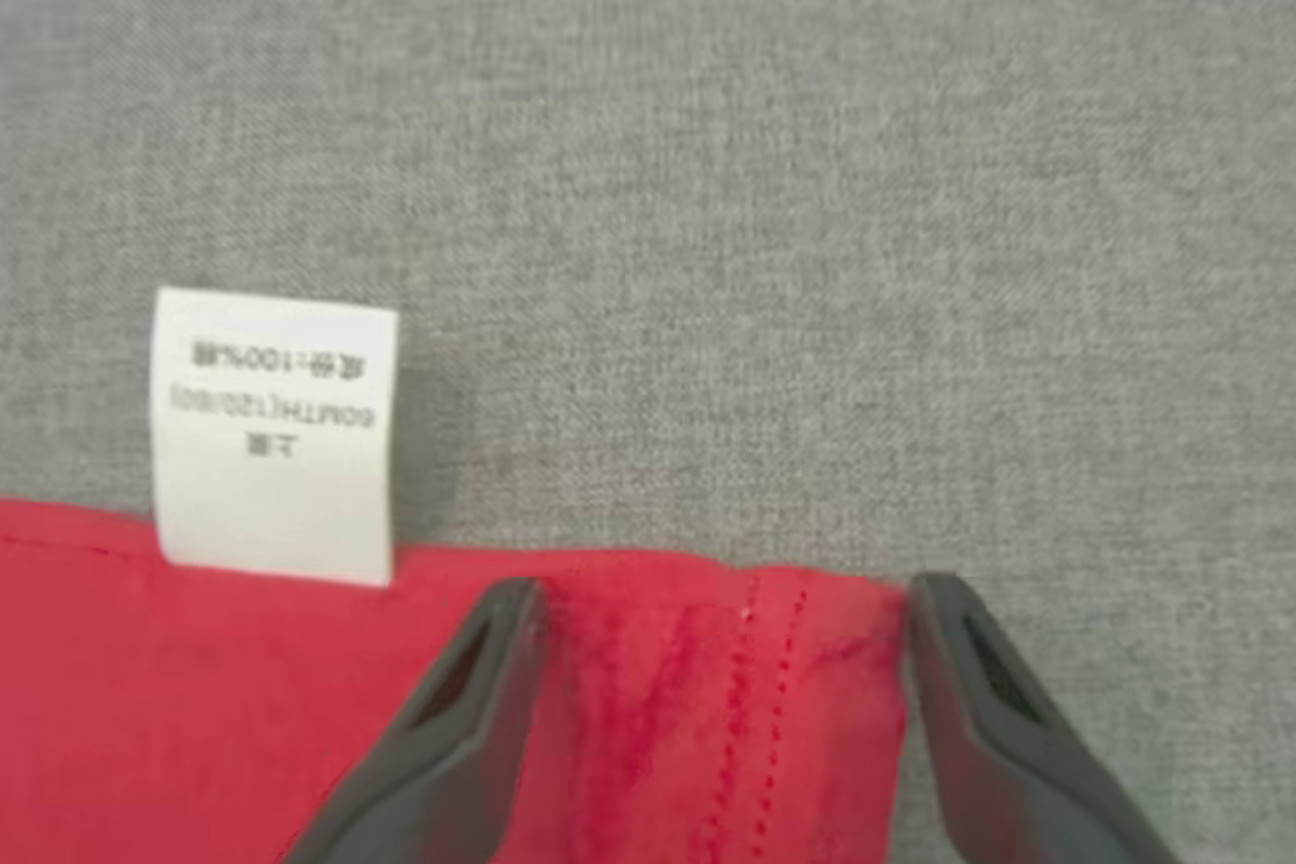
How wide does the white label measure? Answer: 26 millimeters
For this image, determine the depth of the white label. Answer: 97 millimeters
